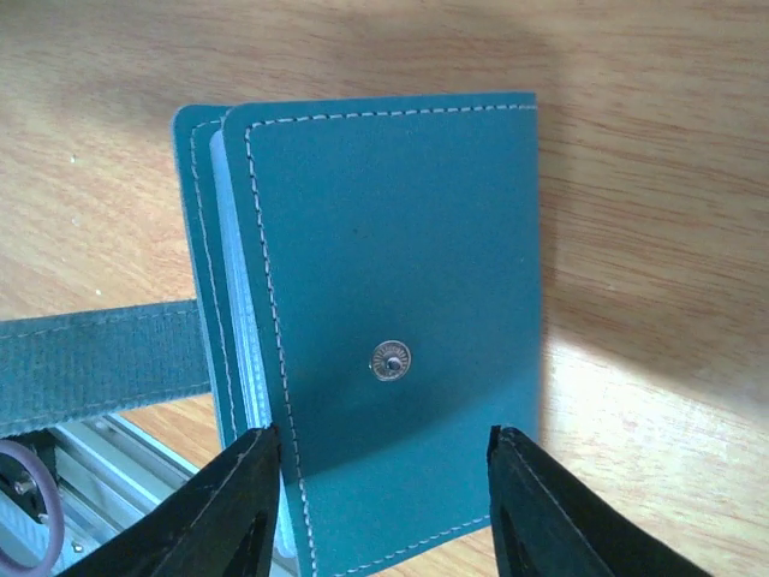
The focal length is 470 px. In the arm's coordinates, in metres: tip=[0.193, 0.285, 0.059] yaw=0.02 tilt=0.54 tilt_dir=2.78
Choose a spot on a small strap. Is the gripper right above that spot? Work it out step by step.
Small strap: at (81, 366)
Going straight down, the gripper lands at: (405, 429)
Error right in the image ~ -0.061 m
Error up in the image ~ 0.014 m
Image right, in the arm's axes = (cos(yaw), sin(yaw)) = (cos(0.02), sin(0.02)) = (1.000, 0.020)
Image up, in the arm's axes = (-sin(yaw), cos(yaw)) = (-0.020, 1.000)
Move = error right * image right + error up * image up = -0.061 * (1.000, 0.020) + 0.014 * (-0.020, 1.000) = (-0.061, 0.013) m
Goal = tip + move = (0.193, 0.285) + (-0.061, 0.013) = (0.132, 0.298) m
Distance to move = sqrt((-0.061)**2 + 0.013**2) = 0.062 m
Lined up (within 0.02 m)? 0.062 >= 0.02, so no
